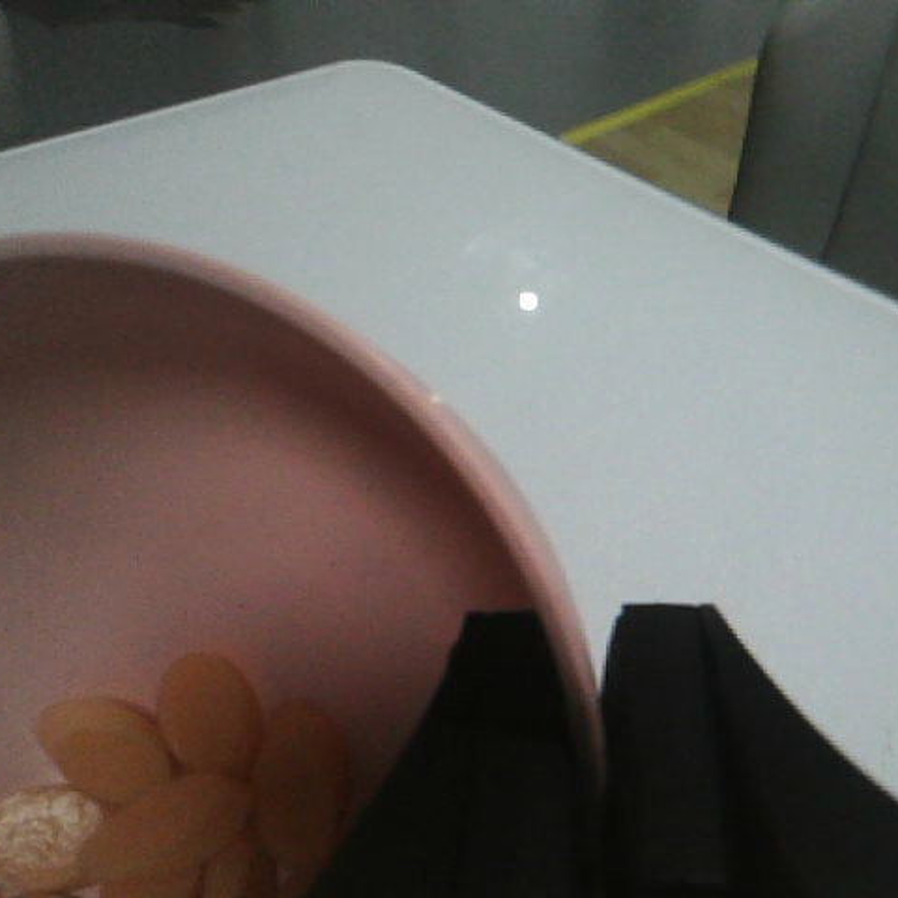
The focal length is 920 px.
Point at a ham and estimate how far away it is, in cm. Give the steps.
Location: (167, 767)
Edges: (85, 701), (130, 799)
Size in the image = √((130 − 85)² + (799 − 701)²) = 108 px
Actual size ≈ 1.8 cm
Depth = focal length × actual size / size in the image = 920 × 1.8 / 108 = 15.3 cm
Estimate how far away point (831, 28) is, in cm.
95.7
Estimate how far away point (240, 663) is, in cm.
16.1
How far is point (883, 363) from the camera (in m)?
0.55
